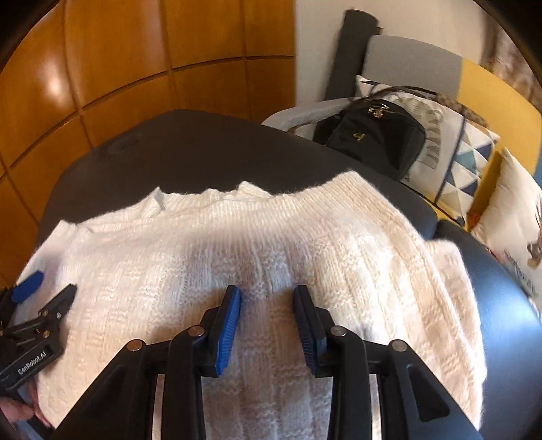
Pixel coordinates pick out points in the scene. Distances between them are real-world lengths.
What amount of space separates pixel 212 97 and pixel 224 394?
101.6cm

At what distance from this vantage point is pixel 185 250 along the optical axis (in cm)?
14.9

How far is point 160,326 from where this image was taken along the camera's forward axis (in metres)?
0.11

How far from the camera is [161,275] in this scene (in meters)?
0.13

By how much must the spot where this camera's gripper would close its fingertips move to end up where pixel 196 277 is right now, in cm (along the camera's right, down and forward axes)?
(-4.7, -0.9, 0.3)

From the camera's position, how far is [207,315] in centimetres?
9.1

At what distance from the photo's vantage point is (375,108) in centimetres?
44.9

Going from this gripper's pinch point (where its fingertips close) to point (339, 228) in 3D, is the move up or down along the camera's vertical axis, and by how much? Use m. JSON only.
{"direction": "up", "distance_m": 0.043}

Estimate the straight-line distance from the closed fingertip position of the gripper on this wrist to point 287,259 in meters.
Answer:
0.03

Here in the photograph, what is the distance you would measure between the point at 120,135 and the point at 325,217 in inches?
29.38

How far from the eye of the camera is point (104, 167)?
35.6 centimetres

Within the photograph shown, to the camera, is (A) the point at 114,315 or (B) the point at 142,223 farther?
(B) the point at 142,223

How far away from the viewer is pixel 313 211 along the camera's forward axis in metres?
0.17

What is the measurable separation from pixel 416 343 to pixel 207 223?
0.18 m

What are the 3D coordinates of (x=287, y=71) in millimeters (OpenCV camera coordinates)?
(122, -958, 927)

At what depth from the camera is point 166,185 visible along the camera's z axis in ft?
0.86

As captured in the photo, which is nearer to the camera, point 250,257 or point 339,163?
point 250,257

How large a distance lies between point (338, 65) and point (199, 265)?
3.190ft

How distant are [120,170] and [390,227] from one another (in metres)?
0.45

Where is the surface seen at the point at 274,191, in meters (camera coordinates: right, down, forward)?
(0.010, -0.052, 0.235)

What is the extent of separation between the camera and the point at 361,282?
11.7 cm

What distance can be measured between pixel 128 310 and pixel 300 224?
141 millimetres

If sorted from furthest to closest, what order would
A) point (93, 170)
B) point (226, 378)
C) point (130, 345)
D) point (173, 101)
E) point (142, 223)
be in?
1. point (173, 101)
2. point (93, 170)
3. point (142, 223)
4. point (226, 378)
5. point (130, 345)

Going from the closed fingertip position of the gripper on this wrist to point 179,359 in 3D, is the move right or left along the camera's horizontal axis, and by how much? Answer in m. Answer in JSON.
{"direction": "left", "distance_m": 0.031}

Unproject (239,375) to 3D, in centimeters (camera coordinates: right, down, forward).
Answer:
(-1.4, 7.1, 8.9)

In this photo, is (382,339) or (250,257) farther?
(250,257)

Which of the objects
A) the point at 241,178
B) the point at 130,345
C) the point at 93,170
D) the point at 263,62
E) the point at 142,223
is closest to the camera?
the point at 130,345
